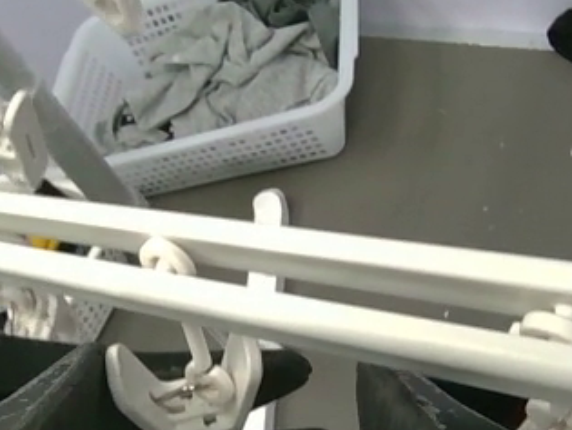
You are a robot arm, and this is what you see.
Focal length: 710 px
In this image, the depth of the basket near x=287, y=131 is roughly 0.672 m.
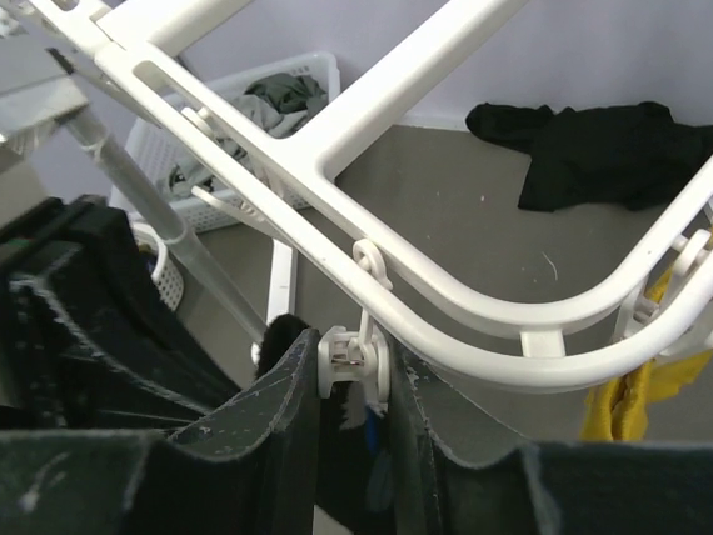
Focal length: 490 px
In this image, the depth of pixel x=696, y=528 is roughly 0.030 m.
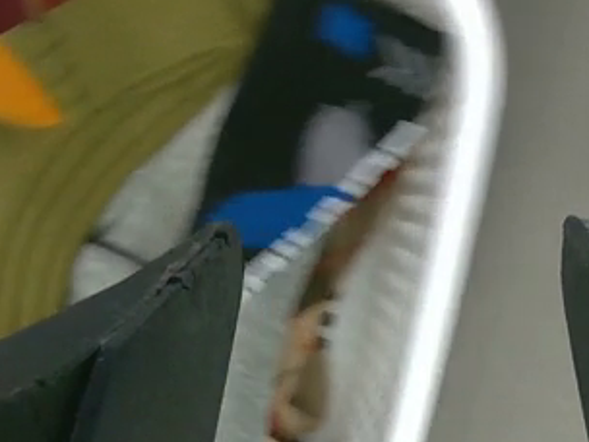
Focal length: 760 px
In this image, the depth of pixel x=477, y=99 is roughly 0.256 m.
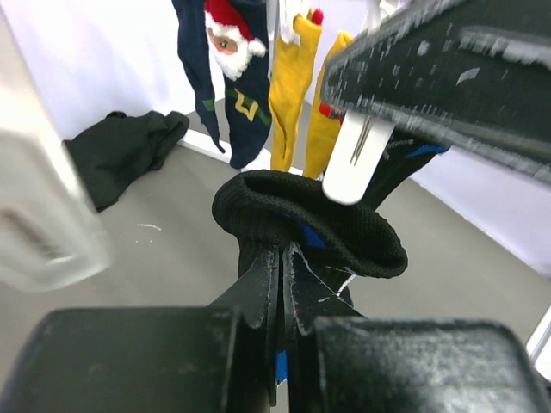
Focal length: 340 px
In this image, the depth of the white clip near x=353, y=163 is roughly 0.107 m.
